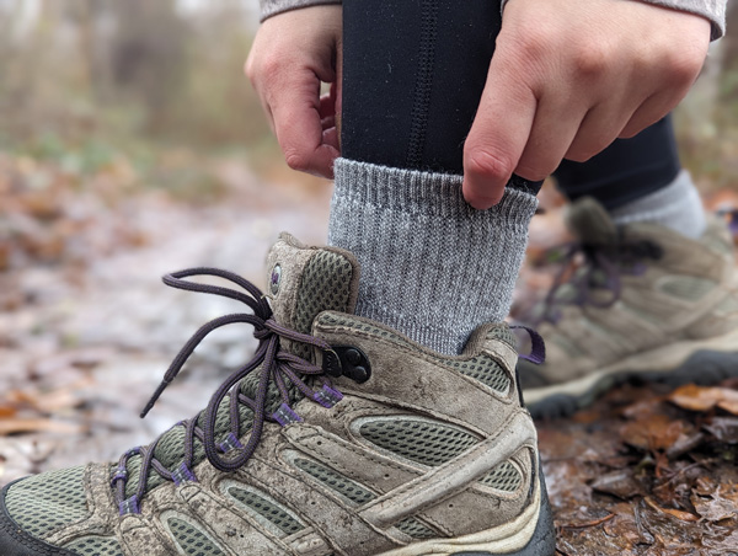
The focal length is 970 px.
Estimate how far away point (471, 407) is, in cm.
48.8
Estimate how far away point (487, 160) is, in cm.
43.9
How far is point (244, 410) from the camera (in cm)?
49.3
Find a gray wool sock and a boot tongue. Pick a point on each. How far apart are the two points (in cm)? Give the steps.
Gray wool sock: at (427, 250), depth ≈ 48.7 cm
Boot tongue: at (293, 310), depth ≈ 48.5 cm
Offset across the image ≈ 7.4 cm
Depth offset = 48.7 − 48.5 = 0.2 cm
Total distance = √(offset across the image² + depth offset²) = √(7.4² + 0.2²) = 7.4 cm
